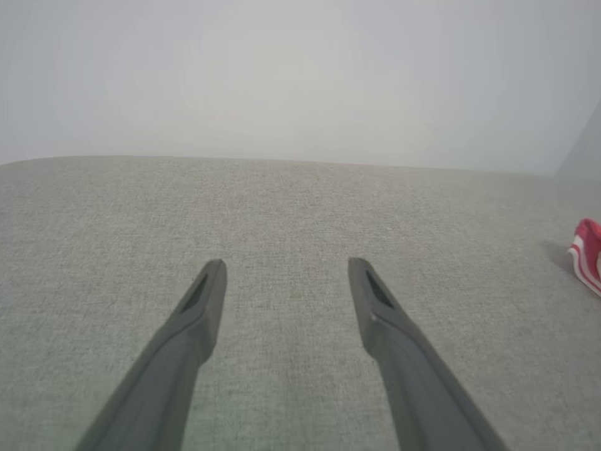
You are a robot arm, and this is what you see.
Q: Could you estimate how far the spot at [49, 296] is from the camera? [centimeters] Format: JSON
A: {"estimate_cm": 18.8}
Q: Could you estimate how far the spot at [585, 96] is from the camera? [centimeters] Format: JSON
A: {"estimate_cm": 58.2}
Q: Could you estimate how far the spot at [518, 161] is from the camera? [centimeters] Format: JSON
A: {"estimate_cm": 65.1}
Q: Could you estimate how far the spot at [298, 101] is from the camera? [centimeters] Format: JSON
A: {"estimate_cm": 51.0}
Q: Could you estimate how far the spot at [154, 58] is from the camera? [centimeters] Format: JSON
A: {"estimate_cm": 43.9}
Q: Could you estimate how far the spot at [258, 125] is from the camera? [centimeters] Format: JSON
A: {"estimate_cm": 52.4}
